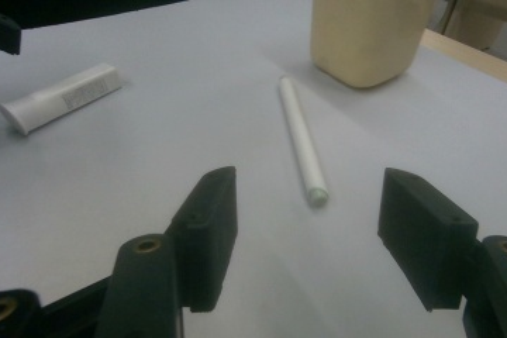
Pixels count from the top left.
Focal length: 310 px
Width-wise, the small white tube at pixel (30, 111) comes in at 2.3 cm.
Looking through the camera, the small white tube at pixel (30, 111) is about 23.1 cm away.
